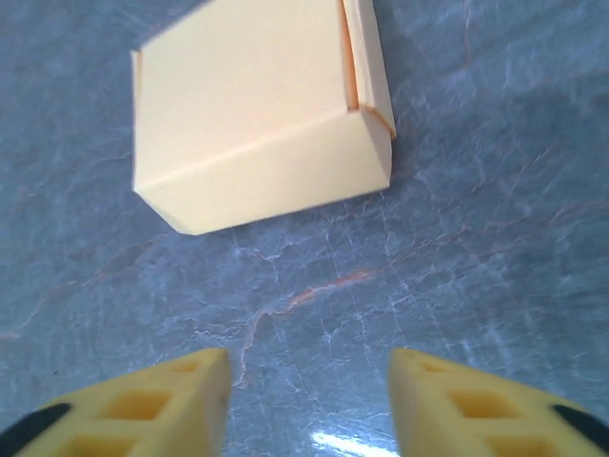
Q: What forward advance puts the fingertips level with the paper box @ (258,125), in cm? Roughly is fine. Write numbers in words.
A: eleven centimetres
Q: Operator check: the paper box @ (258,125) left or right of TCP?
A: left
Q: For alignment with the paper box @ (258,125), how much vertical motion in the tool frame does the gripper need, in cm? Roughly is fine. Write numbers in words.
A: up by four centimetres
